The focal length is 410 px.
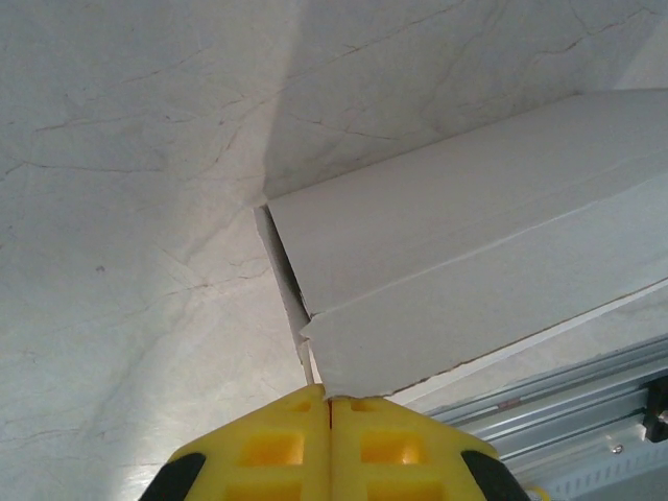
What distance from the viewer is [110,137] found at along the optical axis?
0.630 feet

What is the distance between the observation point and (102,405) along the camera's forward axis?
244 mm

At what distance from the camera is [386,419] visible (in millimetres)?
73

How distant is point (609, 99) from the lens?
0.699ft

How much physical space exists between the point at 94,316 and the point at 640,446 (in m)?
0.481

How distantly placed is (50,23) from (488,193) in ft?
0.626

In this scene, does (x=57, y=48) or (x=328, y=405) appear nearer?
(x=328, y=405)

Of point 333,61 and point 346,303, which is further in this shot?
point 333,61

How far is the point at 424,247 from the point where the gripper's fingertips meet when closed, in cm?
5.1

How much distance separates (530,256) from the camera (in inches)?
4.18

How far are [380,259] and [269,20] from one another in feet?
0.453

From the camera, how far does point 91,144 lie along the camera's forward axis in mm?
192

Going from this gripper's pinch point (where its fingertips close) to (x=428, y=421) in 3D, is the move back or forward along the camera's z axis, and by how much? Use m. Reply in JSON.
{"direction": "back", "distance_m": 0.020}

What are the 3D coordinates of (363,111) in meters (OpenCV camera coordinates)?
(0.019, -0.074, 0.215)

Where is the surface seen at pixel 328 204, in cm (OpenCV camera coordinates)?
(0.0, -2.1, 17.7)

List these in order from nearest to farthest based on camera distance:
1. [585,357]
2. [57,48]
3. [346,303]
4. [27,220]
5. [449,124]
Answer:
[346,303], [57,48], [27,220], [449,124], [585,357]

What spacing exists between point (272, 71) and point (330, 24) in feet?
0.116

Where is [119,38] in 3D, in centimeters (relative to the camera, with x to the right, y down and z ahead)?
(-9.2, -9.4, 17.9)

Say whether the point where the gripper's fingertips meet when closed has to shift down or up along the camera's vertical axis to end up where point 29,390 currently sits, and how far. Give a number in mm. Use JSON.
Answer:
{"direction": "down", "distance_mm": 44}

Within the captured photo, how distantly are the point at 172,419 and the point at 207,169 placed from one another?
0.161m

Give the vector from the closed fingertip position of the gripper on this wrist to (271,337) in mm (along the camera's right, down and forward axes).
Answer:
(-35, 18, 160)

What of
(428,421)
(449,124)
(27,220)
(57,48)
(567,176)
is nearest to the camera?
(428,421)

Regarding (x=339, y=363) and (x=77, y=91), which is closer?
(x=339, y=363)

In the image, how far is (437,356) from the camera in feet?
0.300

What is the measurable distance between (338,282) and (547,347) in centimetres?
26.8

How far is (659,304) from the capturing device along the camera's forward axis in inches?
12.71

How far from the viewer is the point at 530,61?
0.737ft
